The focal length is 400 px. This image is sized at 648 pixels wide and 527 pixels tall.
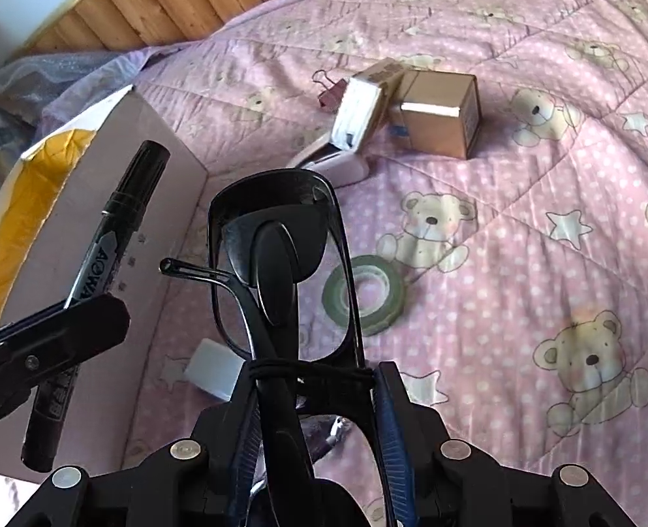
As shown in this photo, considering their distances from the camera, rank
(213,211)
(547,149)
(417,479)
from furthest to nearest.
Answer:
1. (547,149)
2. (213,211)
3. (417,479)

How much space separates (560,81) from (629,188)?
122mm

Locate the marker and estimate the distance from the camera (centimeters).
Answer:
(106,255), 13.0 centimeters

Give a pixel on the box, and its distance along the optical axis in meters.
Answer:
(163, 211), 0.317 meters

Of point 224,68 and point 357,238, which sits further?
point 224,68

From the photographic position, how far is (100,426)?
0.803 ft

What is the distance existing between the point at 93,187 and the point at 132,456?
196 mm

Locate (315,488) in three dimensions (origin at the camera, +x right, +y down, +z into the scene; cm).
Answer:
(-0.2, 5.9, 9.4)

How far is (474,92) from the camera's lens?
0.246 m

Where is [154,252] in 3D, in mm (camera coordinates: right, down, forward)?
(-138, -9, 308)

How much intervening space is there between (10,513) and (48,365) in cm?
35.8

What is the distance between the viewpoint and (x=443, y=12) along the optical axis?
1.246ft

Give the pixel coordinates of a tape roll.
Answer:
[365,295]

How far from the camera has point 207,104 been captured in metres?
0.465

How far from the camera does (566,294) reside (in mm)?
188

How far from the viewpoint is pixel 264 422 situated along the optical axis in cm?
10.1

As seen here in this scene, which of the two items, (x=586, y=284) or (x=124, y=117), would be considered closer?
(x=586, y=284)

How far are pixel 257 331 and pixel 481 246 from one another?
159 millimetres

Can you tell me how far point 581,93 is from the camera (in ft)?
0.814

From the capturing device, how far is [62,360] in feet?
0.346
